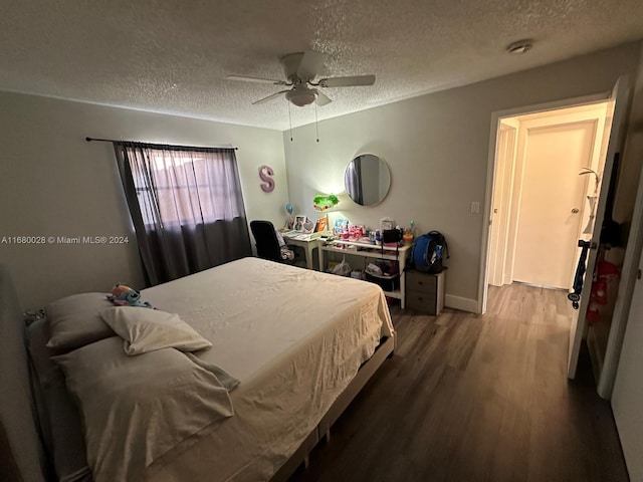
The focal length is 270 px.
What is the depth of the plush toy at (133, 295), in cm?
177.9
